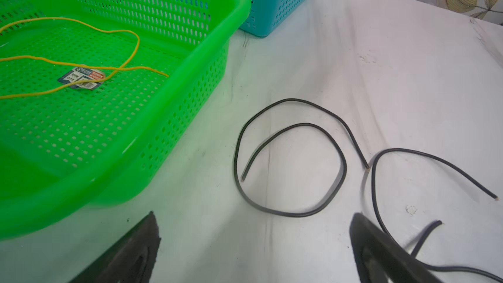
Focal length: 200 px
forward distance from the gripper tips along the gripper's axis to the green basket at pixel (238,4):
149 mm
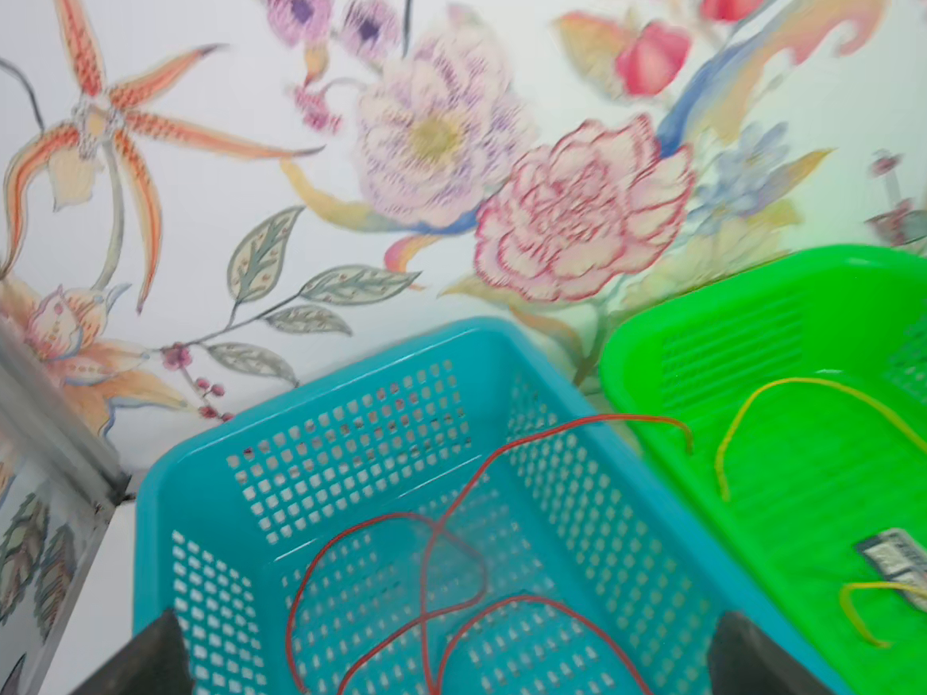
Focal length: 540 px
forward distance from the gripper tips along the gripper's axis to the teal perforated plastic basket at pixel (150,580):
134 mm
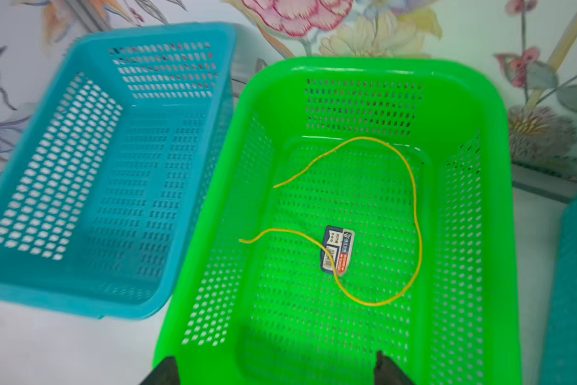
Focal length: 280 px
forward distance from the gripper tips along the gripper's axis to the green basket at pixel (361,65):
281 mm
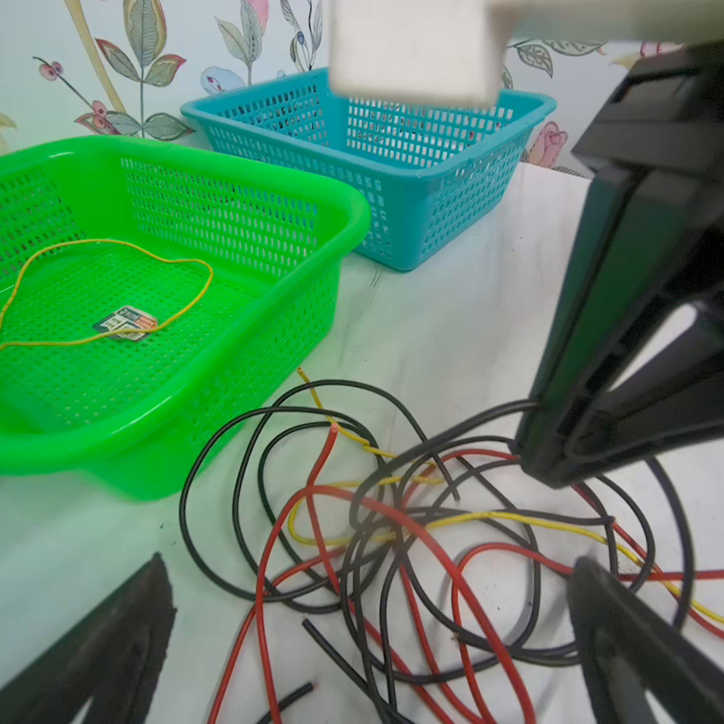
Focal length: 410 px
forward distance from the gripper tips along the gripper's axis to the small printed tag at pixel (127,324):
254 mm
